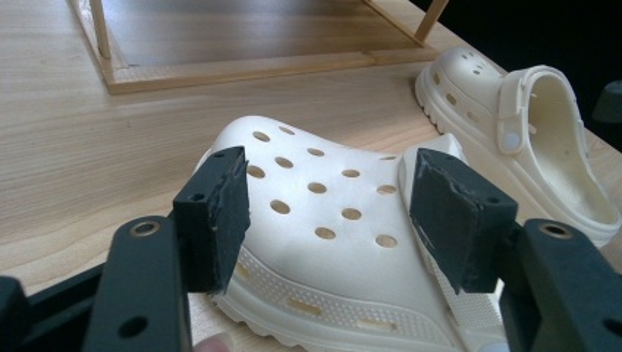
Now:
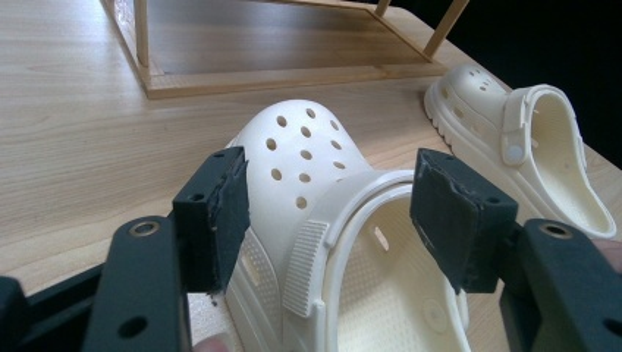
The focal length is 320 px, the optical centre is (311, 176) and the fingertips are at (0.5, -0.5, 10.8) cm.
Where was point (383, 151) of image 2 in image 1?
[371, 143]
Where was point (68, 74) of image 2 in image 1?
[18, 69]
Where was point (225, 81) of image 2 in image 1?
[197, 72]
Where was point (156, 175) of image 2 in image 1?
[115, 178]
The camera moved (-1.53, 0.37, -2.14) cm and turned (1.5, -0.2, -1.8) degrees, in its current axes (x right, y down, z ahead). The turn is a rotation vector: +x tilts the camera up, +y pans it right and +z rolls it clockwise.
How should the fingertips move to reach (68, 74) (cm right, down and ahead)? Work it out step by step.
Match in image 1: (18, 69)
Lens distortion: small
Without the rotation = (18, 69) rotated by (-1.5, 0.2, 1.8) degrees = (26, 70)
Parallax in x = 26 − 68 = -42 px
Pixels from centre = 26 − 311 = -285 px
Depth = (focal length × move right − pixels from centre × move ahead) ÷ parallax = (320 × (-1.53) − (-285) × (-2.14)) ÷ (-42) = (-489.6 − 609.9) ÷ (-42) = -1099.5 ÷ (-42) = 26.2 cm
Right of the camera ≈ -20.2 cm
Down from the camera ≈ -8.5 cm
From the fingertips = (right, down, depth) − fingertips = (-20.2, -8.5, 26.2) − (0.5, -0.5, 10.8) = (-20.7, -8.0, 15.4) cm
Between the fingers? no
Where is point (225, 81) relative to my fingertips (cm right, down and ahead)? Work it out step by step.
Match in image 1: (197, 72)
Lens distortion: small
Without the rotation = (197, 72) rotated by (-1.5, 0.2, 1.8) degrees = (202, 78)
Parallax in x = 202 − 225 = -23 px
Pixels from centre = 202 − 311 = -109 px
Depth = (focal length × move right − pixels from centre × move ahead) ÷ parallax = (320 × (-1.53) − (-109) × (-2.14)) ÷ (-23) = (-489.6 − 233.26) ÷ (-23) = -722.86 ÷ (-23) = 31.4 cm
Right of the camera = (x − centre x) × depth ÷ focal length = (225 − 311) × 31.4 ÷ 320 = -8.4 cm
Down from the camera = (y − centre y) × depth ÷ focal length = (81 − 176) × 31.4 ÷ 320 = -9.3 cm
From the fingertips = (right, down, depth) − fingertips = (-8.4, -9.3, 31.4) − (0.5, -0.5, 10.8) = (-8.9, -8.8, 20.6) cm
Between the fingers? no
